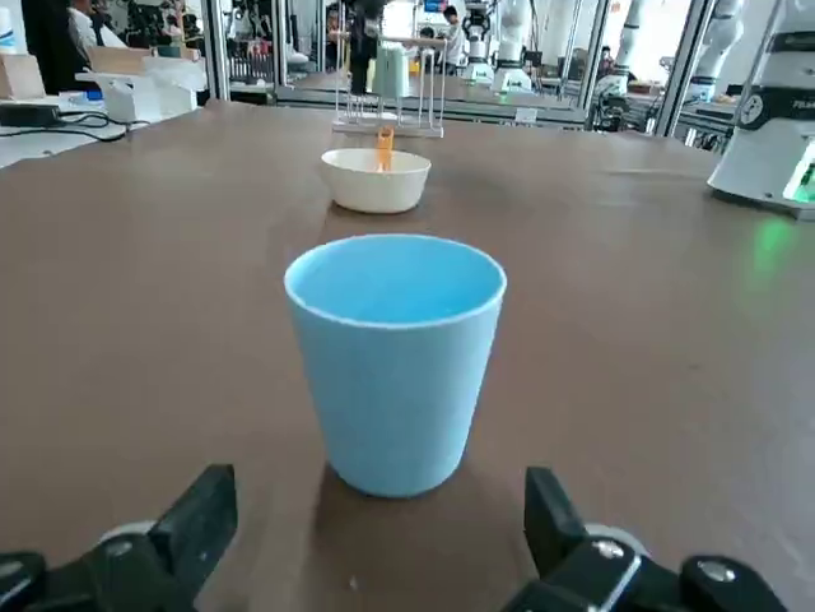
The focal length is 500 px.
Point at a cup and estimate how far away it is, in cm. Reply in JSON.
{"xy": [396, 357], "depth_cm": 14.6}
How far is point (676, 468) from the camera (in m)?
0.217
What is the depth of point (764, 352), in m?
0.317
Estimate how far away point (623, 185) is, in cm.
73.2
